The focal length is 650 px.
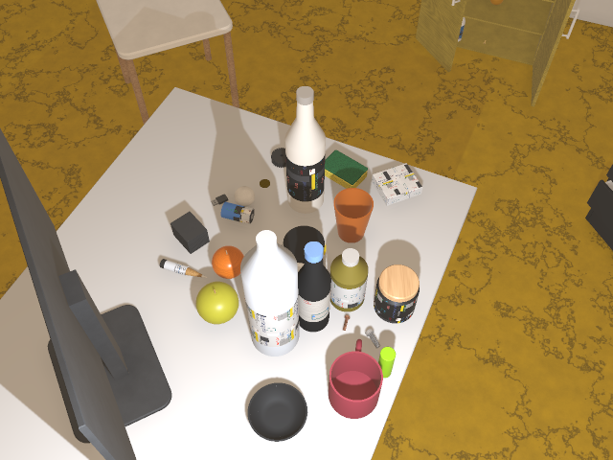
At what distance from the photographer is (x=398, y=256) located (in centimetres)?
129.1

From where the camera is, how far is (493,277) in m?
2.348

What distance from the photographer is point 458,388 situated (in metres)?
2.111

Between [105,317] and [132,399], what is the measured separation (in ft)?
0.562

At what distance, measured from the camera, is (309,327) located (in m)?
1.183

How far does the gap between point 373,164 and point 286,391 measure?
0.552 meters

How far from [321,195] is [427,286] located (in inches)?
11.02

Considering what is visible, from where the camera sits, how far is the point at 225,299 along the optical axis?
1161 millimetres

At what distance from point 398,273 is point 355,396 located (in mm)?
226

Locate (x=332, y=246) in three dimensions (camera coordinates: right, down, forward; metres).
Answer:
(0.053, 0.033, 1.305)

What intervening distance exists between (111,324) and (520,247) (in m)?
1.682

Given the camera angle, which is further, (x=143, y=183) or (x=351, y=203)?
(x=143, y=183)

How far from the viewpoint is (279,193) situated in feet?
4.538

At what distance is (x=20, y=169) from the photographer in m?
1.049

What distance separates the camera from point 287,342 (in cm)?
114.0

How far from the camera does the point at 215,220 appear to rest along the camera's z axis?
134.2 cm

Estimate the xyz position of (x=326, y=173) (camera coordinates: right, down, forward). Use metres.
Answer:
(0.042, -0.120, 1.399)

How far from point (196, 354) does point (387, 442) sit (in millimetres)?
1043

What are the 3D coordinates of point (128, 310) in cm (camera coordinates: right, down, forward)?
(-32.9, 15.0, 121.3)
